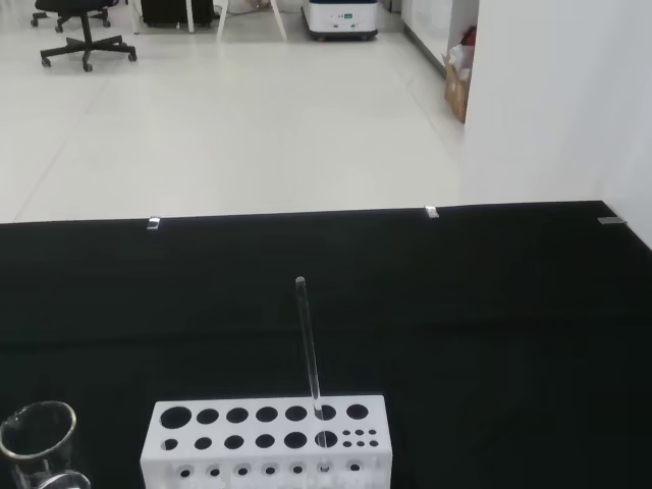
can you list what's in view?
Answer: white rack, glass rod, clear glassware, black table cover, office chair, cardboard box
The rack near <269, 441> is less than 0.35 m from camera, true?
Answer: Nope
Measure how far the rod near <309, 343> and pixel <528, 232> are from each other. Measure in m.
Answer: 0.633 m
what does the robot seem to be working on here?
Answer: it seems to be putting a glass rod into a rack or taking it out.
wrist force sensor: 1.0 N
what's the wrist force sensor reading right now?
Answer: the wrist force sensor reads 1.0 N.
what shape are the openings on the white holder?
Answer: round
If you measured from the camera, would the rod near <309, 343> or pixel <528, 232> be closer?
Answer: The rod near <309, 343>
